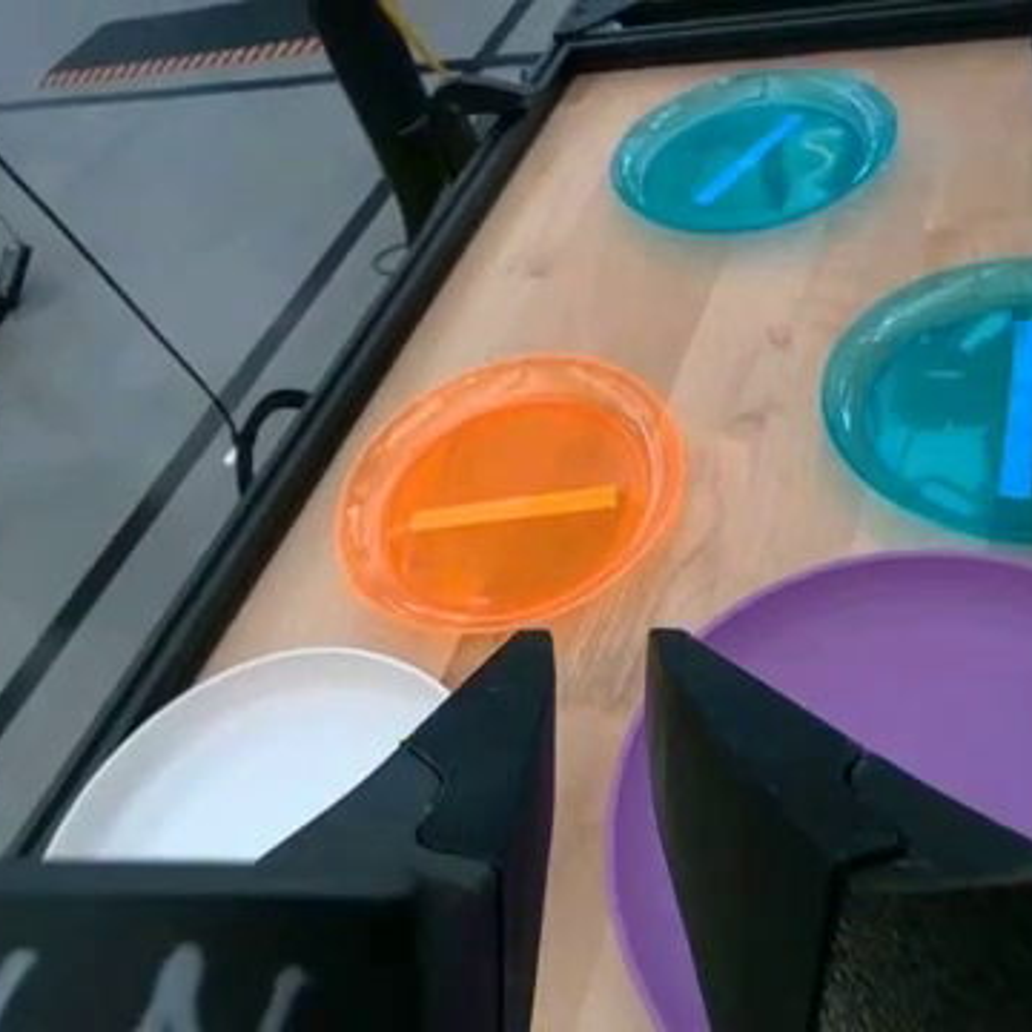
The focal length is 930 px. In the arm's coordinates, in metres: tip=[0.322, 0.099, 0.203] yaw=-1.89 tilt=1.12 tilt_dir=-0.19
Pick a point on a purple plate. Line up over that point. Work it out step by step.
Purple plate: at (1024, 720)
Where the gripper would land: below the image
Offset right in the image ≈ 0.102 m
Offset up in the image ≈ 0.094 m
Image right, in the arm's axes = (cos(yaw), sin(yaw)) = (cos(-1.89), sin(-1.89)) = (-0.314, -0.949)
Image up, in the arm's axes = (-sin(yaw), cos(yaw)) = (0.949, -0.314)
Move = offset right · image right + offset up · image up = 0.102 · (-0.314, -0.949) + 0.094 · (0.949, -0.314) = (0.057, -0.126) m
Target = tip + move = (0.322, 0.099) + (0.057, -0.126) = (0.379, -0.027) m
Length of the move = √(0.057² + (-0.126)²) = 0.138 m
Lined up before moving (within 0.02 m)? 0.138 ≥ 0.02, so no
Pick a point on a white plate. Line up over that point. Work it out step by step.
White plate: at (236, 758)
Where the gripper would land: below the image
Offset right in the image ≈ -0.180 m
Offset up in the image ≈ 0.125 m
Image right, in the arm's axes = (cos(yaw), sin(yaw)) = (cos(-1.89), sin(-1.89)) = (-0.314, -0.949)
Image up, in the arm's axes = (-sin(yaw), cos(yaw)) = (0.949, -0.314)
Move = offset right · image right + offset up · image up = -0.180 · (-0.314, -0.949) + 0.125 · (0.949, -0.314) = (0.175, 0.132) m
Target = tip + move = (0.322, 0.099) + (0.175, 0.132) = (0.497, 0.231) m
Length of the move = √(0.175² + 0.132²) = 0.219 m
Lined up before moving (within 0.02 m)? 0.219 ≥ 0.02, so no
